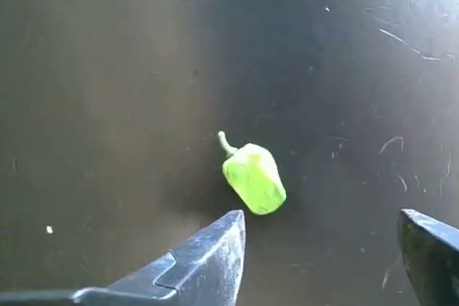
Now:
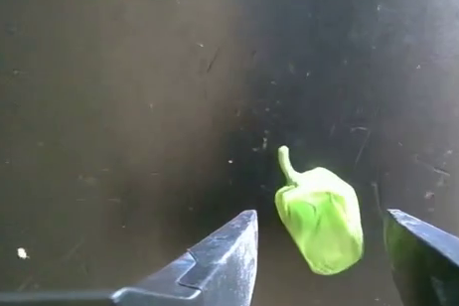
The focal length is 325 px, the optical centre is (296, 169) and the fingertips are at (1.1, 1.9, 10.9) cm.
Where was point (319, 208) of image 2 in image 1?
[246, 166]
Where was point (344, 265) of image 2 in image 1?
[274, 207]
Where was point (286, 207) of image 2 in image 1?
[225, 169]
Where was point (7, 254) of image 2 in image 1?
[38, 230]
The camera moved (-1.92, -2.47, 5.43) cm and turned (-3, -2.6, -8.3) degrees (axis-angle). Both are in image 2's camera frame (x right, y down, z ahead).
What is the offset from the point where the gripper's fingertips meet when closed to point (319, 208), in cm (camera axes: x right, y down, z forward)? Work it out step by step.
Match in image 1: (246, 166)
Lens distortion: small
Without the rotation = (246, 166) rotated by (3, 2.6, 8.3) degrees = (263, 143)
Parallax in y = 143 − 208 = -65 px
Pixels from centre = 143 − 169 = -26 px
Depth = (focal length × move down − pixels from centre × move ahead) ÷ parallax = (325 × (-2.47) − (-26) × 5.43) ÷ (-65) = (-802.75 − (-141.18)) ÷ (-65) = -661.57 ÷ (-65) = 10.2 cm
Right of the camera = (x − centre x) × depth ÷ focal length = (319 − 296) × 10.2 ÷ 325 = 0.7 cm
Down from the camera = (y − centre y) × depth ÷ focal length = (208 − 169) × 10.2 ÷ 325 = 1.2 cm
Offset = (right, down, depth) − fingertips = (0.7, 1.2, 10.2) − (1.1, 1.9, 10.9) = (-0.4, -0.7, -0.7) cm
Between the fingers? yes
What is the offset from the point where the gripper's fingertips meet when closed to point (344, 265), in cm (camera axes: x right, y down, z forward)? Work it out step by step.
Match in image 1: (274, 207)
Lens distortion: small
Without the rotation = (274, 207) rotated by (3, 2.6, 8.3) degrees = (285, 187)
Parallax in y = 187 − 265 = -78 px
Pixels from centre = 187 − 169 = 18 px
Depth = (focal length × move down − pixels from centre × move ahead) ÷ parallax = (325 × (-2.47) − 18 × 5.43) ÷ (-78) = (-802.75 − 97.74) ÷ (-78) = -900.49 ÷ (-78) = 11.5 cm
Right of the camera = (x − centre x) × depth ÷ focal length = (344 − 296) × 11.5 ÷ 325 = 1.7 cm
Down from the camera = (y − centre y) × depth ÷ focal length = (265 − 169) × 11.5 ÷ 325 = 3.4 cm
Offset = (right, down, depth) − fingertips = (1.7, 3.4, 11.5) − (1.1, 1.9, 10.9) = (0.6, 1.5, 0.6) cm
Between the fingers? maybe
